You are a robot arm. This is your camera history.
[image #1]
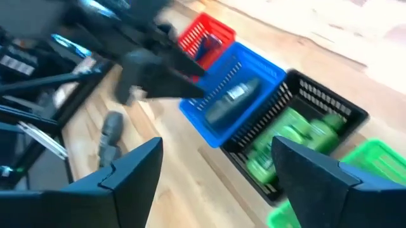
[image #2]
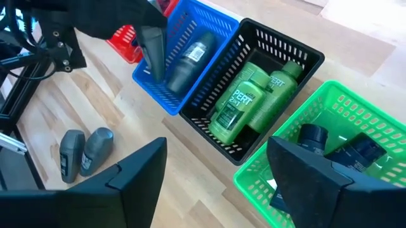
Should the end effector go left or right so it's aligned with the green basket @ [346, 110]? right
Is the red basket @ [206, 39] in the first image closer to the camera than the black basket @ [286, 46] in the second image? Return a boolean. false
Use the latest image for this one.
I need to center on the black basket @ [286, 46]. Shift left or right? right
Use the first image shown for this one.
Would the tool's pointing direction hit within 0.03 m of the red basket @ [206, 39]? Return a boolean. false
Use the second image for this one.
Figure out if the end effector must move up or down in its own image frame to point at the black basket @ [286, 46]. up
